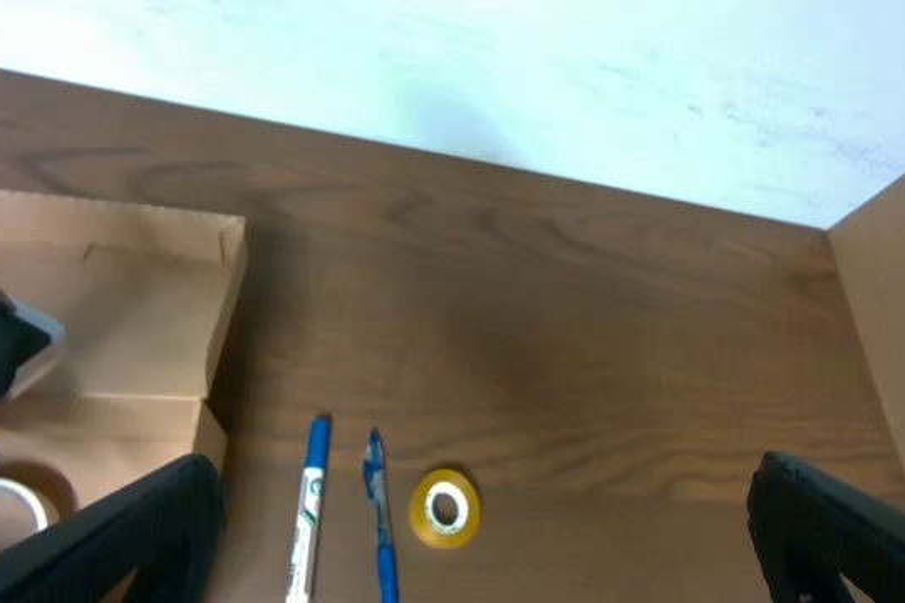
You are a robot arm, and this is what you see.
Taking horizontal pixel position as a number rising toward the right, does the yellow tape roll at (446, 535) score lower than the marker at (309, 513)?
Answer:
No
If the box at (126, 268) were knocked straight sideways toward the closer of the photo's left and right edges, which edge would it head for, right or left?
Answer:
Left
